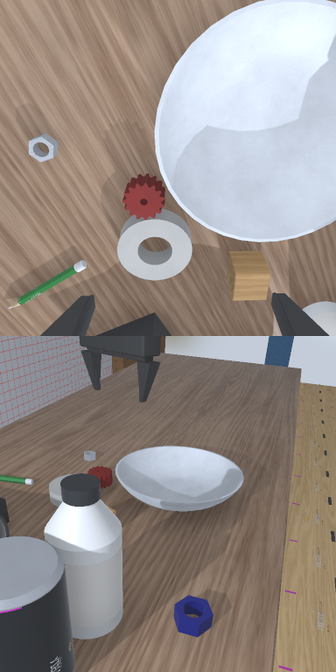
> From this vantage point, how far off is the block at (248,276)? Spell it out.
twenty-seven centimetres
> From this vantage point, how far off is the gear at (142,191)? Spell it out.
twenty-five centimetres
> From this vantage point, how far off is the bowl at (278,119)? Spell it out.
twenty-four centimetres
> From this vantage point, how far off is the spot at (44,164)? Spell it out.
twenty-six centimetres
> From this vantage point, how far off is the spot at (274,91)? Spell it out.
twenty-three centimetres
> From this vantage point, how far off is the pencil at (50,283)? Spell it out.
thirty centimetres
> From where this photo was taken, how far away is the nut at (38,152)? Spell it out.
twenty-five centimetres
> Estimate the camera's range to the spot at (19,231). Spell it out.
twenty-nine centimetres
